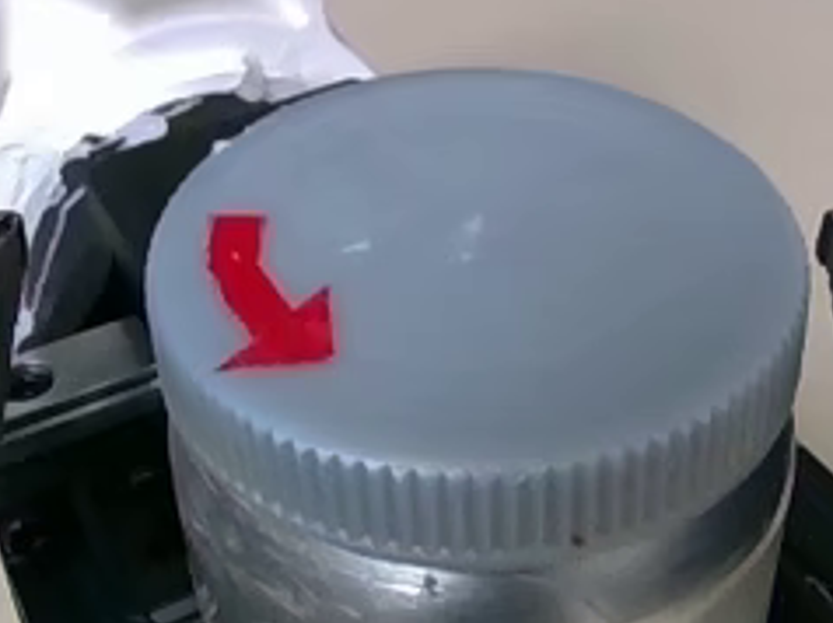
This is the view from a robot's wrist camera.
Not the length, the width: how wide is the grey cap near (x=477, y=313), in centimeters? 4.8 centimeters.
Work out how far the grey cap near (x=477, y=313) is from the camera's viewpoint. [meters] 0.102 meters.
